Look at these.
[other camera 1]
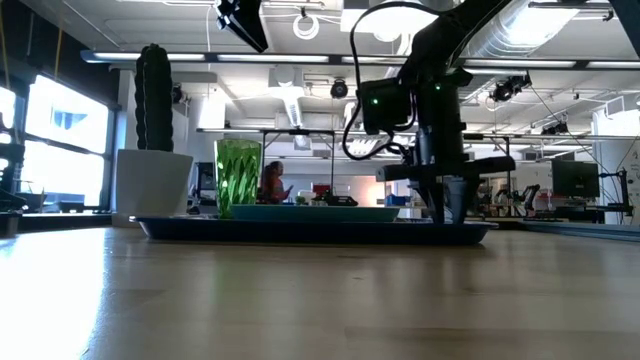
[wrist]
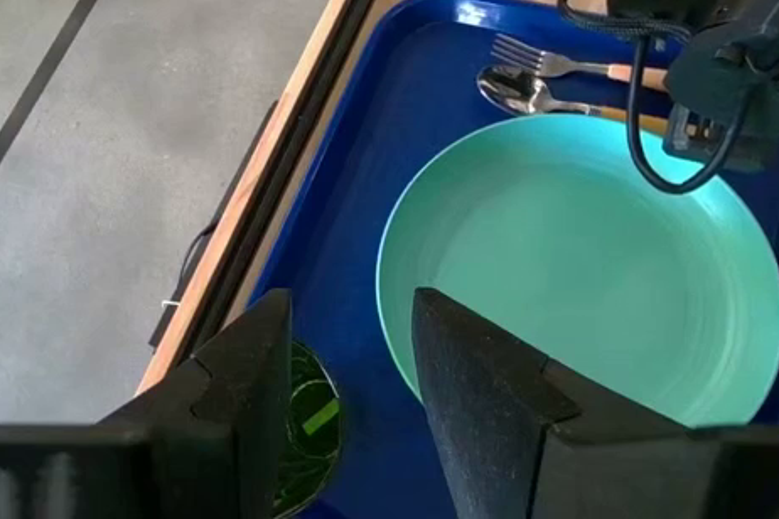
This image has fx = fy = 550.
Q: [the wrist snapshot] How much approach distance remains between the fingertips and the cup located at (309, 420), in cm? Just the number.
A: 11.7
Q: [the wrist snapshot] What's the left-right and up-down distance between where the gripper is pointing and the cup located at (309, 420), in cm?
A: 1.0 left, 12.4 down
